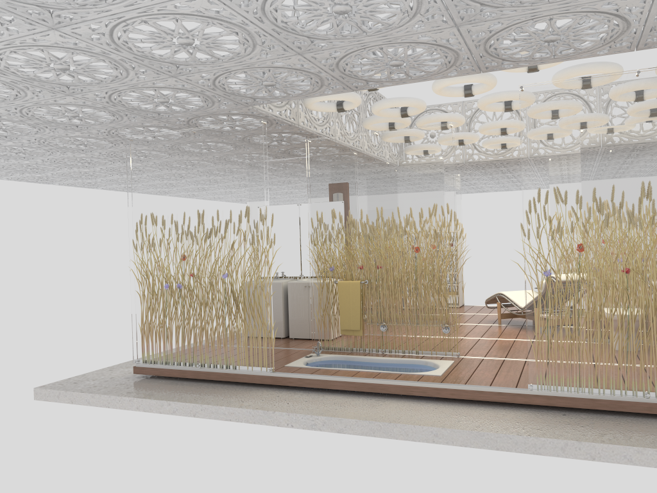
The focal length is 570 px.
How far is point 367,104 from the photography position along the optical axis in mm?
9673

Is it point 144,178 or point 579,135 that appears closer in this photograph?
point 579,135

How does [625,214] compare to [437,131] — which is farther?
[437,131]

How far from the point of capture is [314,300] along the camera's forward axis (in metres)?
7.01

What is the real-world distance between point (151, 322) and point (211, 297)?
34.1 inches

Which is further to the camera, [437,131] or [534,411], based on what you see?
[437,131]

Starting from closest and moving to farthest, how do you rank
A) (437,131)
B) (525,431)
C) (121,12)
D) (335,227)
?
1. (121,12)
2. (525,431)
3. (437,131)
4. (335,227)

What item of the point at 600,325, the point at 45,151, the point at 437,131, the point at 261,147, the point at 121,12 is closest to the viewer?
the point at 121,12

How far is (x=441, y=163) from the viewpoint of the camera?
20.9 feet

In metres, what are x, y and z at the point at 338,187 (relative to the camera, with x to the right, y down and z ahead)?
(0.12, -0.71, 6.86)

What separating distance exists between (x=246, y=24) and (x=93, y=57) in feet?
4.42

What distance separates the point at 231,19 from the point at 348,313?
388cm

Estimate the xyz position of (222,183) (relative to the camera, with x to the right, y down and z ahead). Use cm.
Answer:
(-112, -67, 603)

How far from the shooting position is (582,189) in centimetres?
467

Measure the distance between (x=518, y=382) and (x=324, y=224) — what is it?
2900 millimetres

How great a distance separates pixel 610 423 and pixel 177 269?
4.43 meters

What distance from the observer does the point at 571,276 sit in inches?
185

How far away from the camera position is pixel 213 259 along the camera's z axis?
6.09 meters

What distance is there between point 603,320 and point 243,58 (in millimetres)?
3575

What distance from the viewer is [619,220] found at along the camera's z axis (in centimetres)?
456

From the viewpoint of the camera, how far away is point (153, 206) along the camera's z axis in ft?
21.0

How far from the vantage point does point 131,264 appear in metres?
6.54

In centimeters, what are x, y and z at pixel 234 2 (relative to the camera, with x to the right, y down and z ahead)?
(-57, -148, 346)
